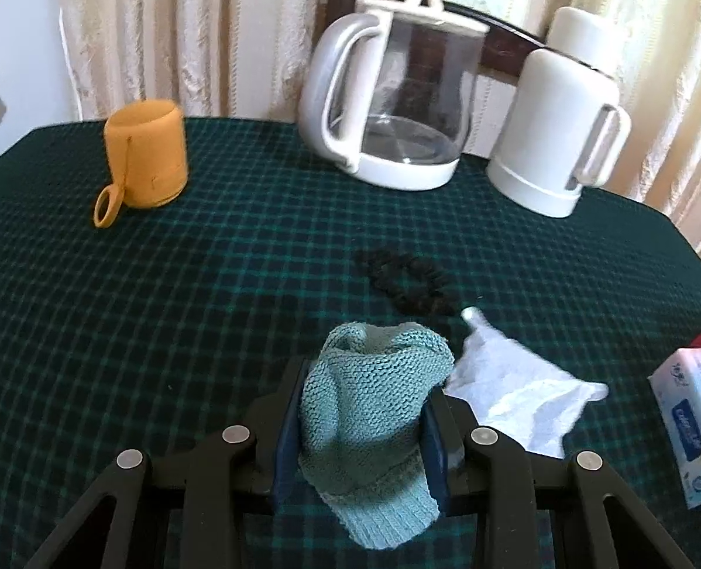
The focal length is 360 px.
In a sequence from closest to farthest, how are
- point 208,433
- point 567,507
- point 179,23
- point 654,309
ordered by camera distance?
point 567,507 < point 208,433 < point 654,309 < point 179,23

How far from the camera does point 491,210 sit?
353mm

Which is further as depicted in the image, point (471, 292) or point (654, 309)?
point (654, 309)

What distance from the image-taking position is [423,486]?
104 millimetres

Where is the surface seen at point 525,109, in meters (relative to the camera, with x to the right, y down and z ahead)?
(0.189, -0.189, 0.326)

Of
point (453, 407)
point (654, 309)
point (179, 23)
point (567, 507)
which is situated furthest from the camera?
point (179, 23)

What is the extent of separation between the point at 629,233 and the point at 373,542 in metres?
0.51

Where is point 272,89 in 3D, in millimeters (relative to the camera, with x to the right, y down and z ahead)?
(-117, -286, 468)

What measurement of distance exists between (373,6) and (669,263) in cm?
49.5

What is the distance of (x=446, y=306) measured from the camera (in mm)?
249

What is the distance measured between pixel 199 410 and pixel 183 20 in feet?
1.71

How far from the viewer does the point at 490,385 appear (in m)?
0.17

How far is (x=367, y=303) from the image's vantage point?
24.2 cm

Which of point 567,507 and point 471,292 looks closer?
point 567,507

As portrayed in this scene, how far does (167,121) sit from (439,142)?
256 mm

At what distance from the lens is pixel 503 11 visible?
43.0 cm

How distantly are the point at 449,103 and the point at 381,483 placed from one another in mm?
327

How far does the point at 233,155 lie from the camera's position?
0.36m

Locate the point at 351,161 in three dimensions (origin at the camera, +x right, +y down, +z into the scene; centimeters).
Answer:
(0.1, -11.6, 32.9)

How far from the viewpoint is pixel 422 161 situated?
0.34 metres

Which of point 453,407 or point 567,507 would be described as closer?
point 567,507

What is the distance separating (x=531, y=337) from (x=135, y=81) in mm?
668

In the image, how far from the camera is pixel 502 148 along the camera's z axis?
375mm
